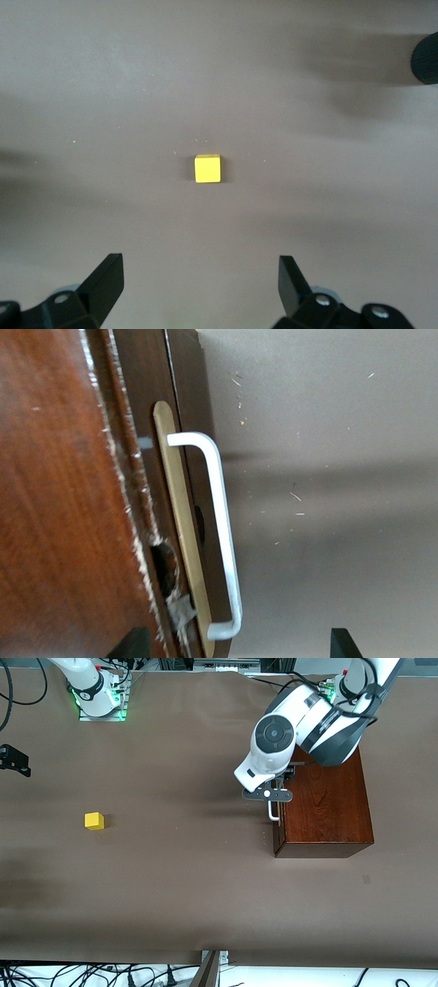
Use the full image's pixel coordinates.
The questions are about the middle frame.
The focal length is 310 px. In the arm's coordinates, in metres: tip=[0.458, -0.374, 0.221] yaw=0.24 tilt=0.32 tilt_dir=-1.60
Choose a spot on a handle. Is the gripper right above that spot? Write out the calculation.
Handle: pixel (223, 537)
Where the gripper would land: (265, 502)
Error right in the image ≈ -0.019 m
Error up in the image ≈ 0.027 m, ignoring height (the point only appears below the landing spot because of the viewpoint)
Image right, in the arm's axes = (cos(yaw), sin(yaw)) = (cos(0.24), sin(0.24)) = (0.971, 0.238)
Image up, in the arm's axes = (-sin(yaw), cos(yaw)) = (-0.238, 0.971)
Move = error right × image right + error up × image up = -0.019 × (0.971, 0.238) + 0.027 × (-0.238, 0.971) = (-0.025, 0.022) m
Goal = tip + move = (0.458, -0.374) + (-0.025, 0.022) = (0.433, -0.352) m
Distance to move = √((-0.025)² + 0.022²) = 0.033 m
Lined up (within 0.02 m)? 0.033 ≥ 0.02, so no
